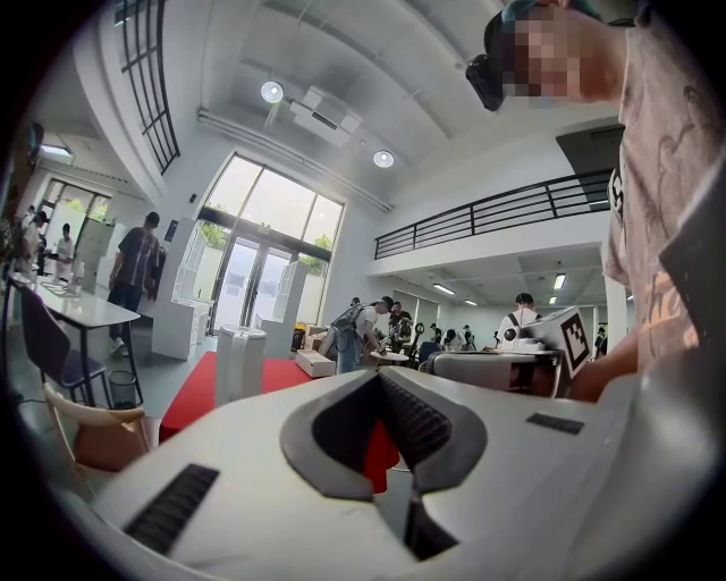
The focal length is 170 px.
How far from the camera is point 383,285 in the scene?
520.4 centimetres

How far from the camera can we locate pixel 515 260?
2.354 m

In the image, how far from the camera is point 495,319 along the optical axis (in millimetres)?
5247

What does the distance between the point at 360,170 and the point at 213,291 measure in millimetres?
4921

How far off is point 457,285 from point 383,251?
2328mm

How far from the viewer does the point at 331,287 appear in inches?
166.13

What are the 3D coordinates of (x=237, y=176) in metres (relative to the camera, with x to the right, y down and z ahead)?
(-3.096, -2.593, 2.996)

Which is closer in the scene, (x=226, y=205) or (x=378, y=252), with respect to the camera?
(x=226, y=205)

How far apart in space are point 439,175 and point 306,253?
12.787ft

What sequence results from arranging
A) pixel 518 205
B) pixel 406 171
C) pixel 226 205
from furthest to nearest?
pixel 406 171 > pixel 226 205 > pixel 518 205

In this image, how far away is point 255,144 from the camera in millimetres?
2767

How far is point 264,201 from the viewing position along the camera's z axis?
3455mm

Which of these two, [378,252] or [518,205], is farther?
[378,252]

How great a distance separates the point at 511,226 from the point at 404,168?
357.0 cm

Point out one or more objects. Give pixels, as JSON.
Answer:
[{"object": "kettle", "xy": [241, 361]}]

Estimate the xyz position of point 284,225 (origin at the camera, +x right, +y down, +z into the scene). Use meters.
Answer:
(-2.062, -1.488, 3.736)

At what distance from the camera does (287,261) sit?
150.19 inches

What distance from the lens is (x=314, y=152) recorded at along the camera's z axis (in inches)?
140.89
